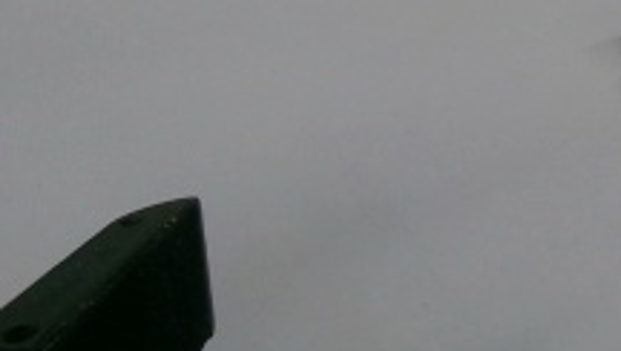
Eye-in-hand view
<question>What's the camera's distance to the point at 553,148?</question>
<answer>Looks like 8.8in.</answer>
<question>Distance of the point at 334,18 from the lens?</question>
<answer>I'd estimate 11.4in.</answer>
<question>Straight-line distance, the point at 349,214 to the point at 605,53?</question>
<answer>Roughly 5.9in in a straight line.</answer>
<question>Is the point at 495,240 at a shallower depth than the point at 605,53? Write 1 for yes and 0 for no.</question>
<answer>1</answer>
<question>If you measured from the camera, how much farther would the point at 401,4 be than the point at 349,214?</question>
<answer>Close to 3.6in.</answer>
